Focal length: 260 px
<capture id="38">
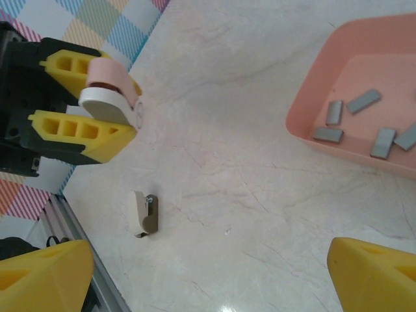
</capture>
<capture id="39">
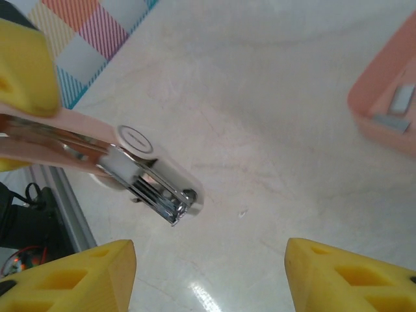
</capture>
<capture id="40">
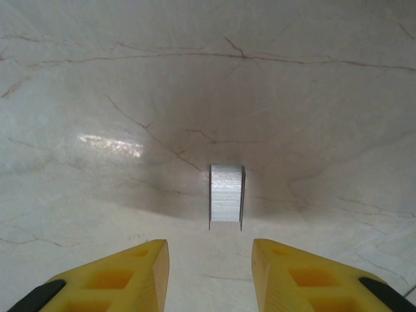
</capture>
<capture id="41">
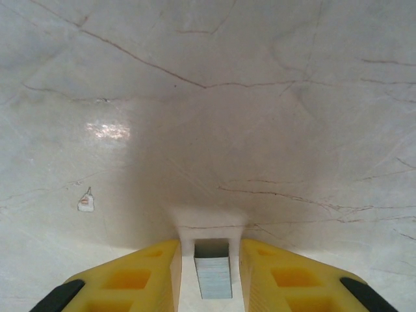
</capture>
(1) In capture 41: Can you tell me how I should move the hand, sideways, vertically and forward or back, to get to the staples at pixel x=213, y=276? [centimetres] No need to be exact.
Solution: 0 cm to the right, 1 cm down, 0 cm back
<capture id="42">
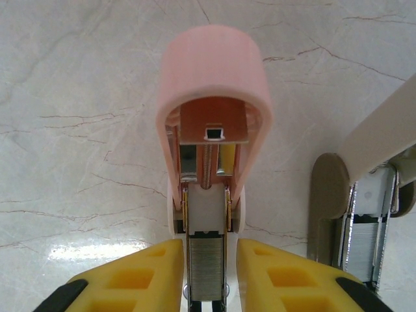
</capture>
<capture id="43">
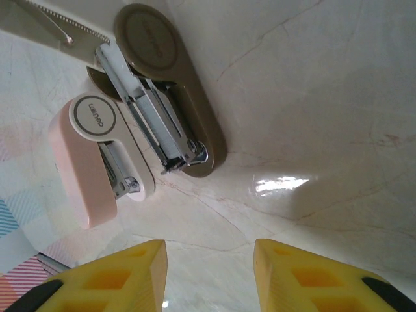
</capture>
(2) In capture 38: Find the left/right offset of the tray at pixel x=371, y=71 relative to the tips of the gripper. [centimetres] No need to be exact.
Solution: 17 cm to the right
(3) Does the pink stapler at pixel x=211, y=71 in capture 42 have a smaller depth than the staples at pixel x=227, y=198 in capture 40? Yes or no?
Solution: Yes
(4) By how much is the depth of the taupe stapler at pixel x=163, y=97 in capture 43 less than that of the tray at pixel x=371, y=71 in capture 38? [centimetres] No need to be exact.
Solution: 17 cm
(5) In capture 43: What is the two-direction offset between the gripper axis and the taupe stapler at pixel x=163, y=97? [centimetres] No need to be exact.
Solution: 2 cm to the left, 5 cm up
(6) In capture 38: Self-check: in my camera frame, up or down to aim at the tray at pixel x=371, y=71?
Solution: Up
